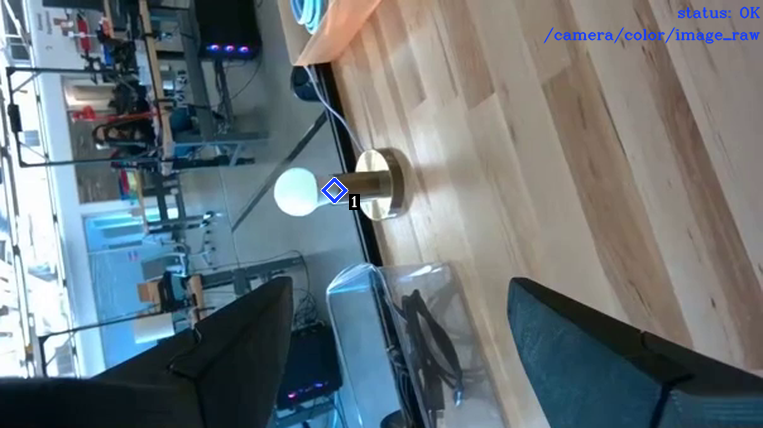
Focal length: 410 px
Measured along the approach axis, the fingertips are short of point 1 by 0.404 metres.
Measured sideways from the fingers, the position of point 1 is 0.047 metres left.
